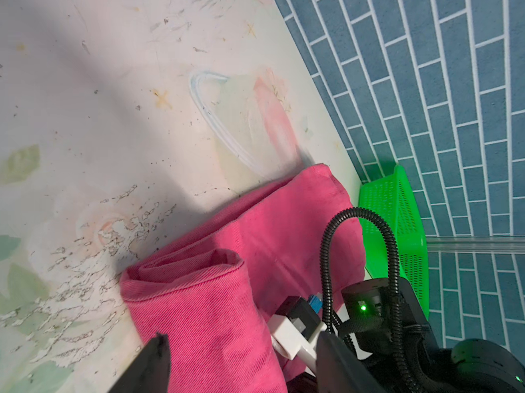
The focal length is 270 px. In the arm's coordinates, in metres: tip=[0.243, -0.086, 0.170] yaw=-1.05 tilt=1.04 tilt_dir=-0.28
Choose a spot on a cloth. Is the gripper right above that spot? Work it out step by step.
Cloth: pixel (204, 293)
Spot straight below the gripper: (73, 286)
Error right in the image ≈ 0.065 m
Error up in the image ≈ -0.006 m
Image right, in the arm's axes = (cos(yaw), sin(yaw)) = (cos(-1.05), sin(-1.05)) = (0.498, -0.867)
Image up, in the arm's axes = (-sin(yaw), cos(yaw)) = (0.867, 0.498)
Move = error right * image right + error up * image up = 0.065 * (0.498, -0.867) + (-0.006) * (0.867, 0.498) = (0.027, -0.059) m
Target = tip + move = (0.243, -0.086) + (0.027, -0.059) = (0.270, -0.145) m
Length of the move = sqrt(0.027^2 + (-0.059)^2) = 0.065 m
Lined up (within 0.02 m)? 0.065 >= 0.02, so no
